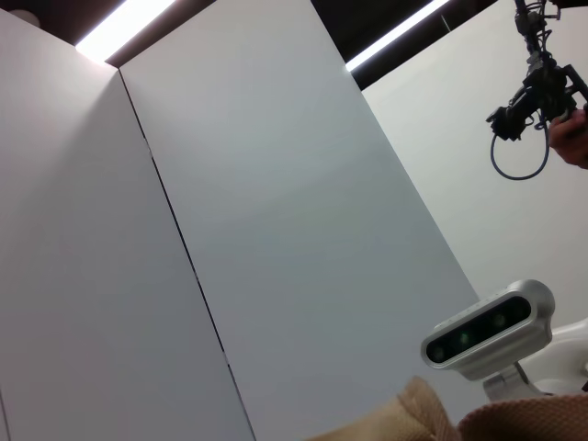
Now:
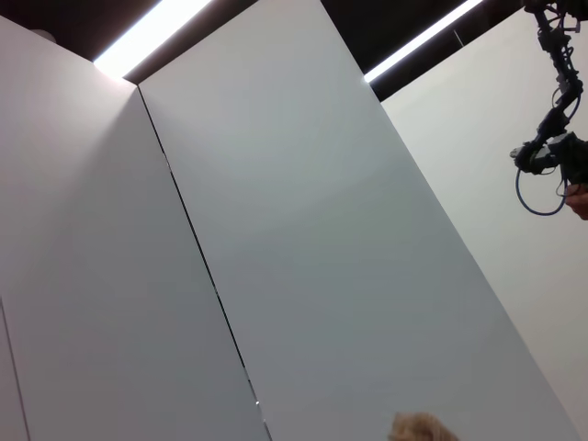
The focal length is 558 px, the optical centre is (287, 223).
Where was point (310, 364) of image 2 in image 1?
[292, 347]
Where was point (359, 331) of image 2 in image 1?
[340, 315]
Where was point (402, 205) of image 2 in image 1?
[383, 191]
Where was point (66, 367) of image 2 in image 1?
[47, 352]
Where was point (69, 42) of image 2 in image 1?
[51, 25]
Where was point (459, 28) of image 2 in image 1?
[447, 12]
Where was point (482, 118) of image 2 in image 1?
[466, 104]
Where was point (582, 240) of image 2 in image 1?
[561, 225]
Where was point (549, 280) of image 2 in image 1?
[529, 265]
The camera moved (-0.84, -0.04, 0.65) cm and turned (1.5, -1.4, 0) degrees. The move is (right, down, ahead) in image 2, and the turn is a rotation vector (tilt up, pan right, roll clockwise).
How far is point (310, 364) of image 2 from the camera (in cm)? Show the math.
Same point in image 1: (292, 347)
Lens distortion: small
With the camera's turn undone = (292, 347) rotated by (-1.5, 1.4, 0) degrees = (306, 362)
Disparity in x = 306 − 310 = -4 px, too small to triangulate
Estimated depth ≈ 93.4 cm
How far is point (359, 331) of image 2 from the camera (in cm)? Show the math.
Same point in image 1: (340, 315)
Lens distortion: small
With the camera's turn undone = (340, 315) rotated by (-1.5, 1.4, 0) degrees = (354, 330)
Disparity in x = 354 − 359 = -5 px, too small to triangulate
Estimated depth ≈ 90.8 cm
